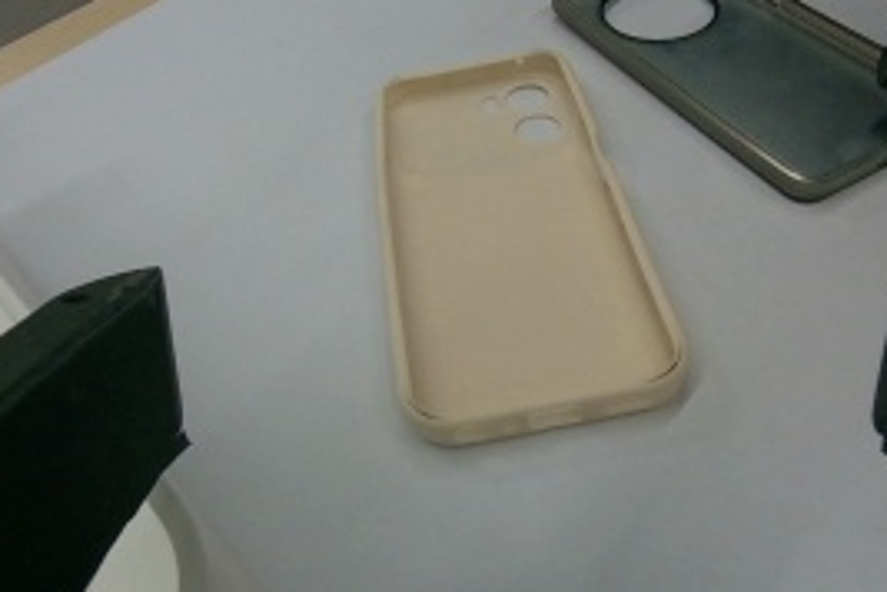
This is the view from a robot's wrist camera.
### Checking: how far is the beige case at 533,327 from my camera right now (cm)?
Roughly 22 cm from the viewpoint.

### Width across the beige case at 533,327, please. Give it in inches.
Close to 3 in.

